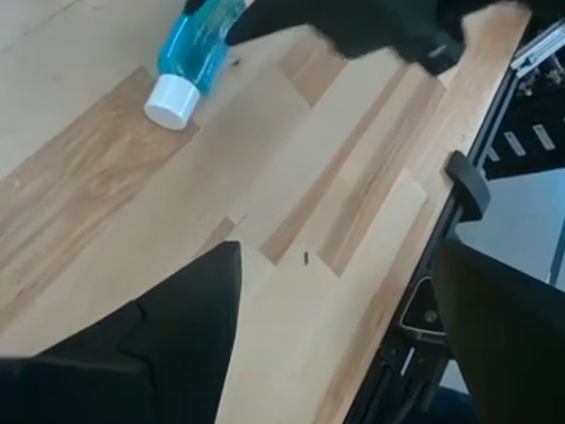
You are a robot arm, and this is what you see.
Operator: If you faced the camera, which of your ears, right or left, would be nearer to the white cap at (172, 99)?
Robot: right
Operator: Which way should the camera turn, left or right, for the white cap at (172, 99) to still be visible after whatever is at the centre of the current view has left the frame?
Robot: left
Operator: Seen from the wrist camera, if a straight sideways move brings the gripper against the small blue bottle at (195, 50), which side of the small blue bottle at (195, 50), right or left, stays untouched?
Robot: left
